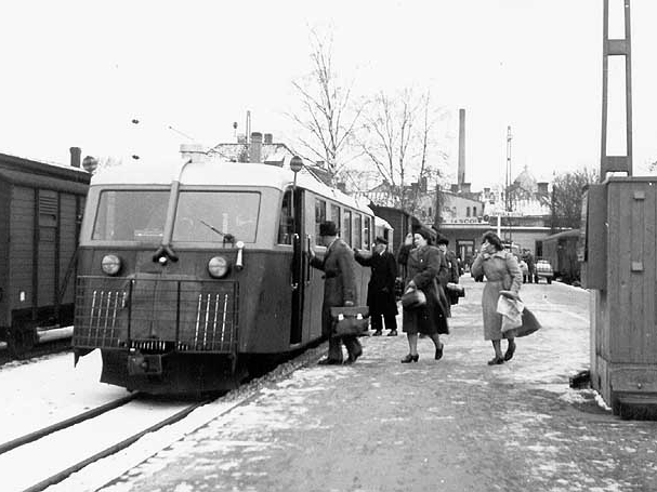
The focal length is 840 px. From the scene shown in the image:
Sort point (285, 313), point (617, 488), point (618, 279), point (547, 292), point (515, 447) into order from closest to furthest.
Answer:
point (617, 488)
point (515, 447)
point (618, 279)
point (285, 313)
point (547, 292)

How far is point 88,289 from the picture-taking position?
8810 mm

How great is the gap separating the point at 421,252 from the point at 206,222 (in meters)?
3.52

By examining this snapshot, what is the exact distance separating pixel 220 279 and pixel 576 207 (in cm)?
7393

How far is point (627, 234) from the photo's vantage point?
7566 mm

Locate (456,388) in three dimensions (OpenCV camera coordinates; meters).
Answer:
(1.36, 1.52, 8.94)

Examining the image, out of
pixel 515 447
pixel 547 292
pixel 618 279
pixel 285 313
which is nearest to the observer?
pixel 515 447

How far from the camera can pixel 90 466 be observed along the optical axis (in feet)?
19.4

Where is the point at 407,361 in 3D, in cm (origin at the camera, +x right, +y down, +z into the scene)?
(104, 153, 1110)

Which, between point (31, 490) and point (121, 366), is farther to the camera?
point (121, 366)

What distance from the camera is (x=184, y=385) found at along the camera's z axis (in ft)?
28.9

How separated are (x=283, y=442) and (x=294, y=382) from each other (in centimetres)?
291

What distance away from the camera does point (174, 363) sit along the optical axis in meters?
8.75

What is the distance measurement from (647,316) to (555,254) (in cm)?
5091

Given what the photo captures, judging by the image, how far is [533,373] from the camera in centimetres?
1009

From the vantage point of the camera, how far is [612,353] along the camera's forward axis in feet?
24.9

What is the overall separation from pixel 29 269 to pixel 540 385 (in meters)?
7.59

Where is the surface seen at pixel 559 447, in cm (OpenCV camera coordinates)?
(172, 150, 629)

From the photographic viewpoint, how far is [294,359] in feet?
40.7

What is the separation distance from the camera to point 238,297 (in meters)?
8.66

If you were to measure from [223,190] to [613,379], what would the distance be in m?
4.45

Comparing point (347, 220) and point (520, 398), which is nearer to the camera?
point (520, 398)

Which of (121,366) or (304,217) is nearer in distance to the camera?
(121,366)
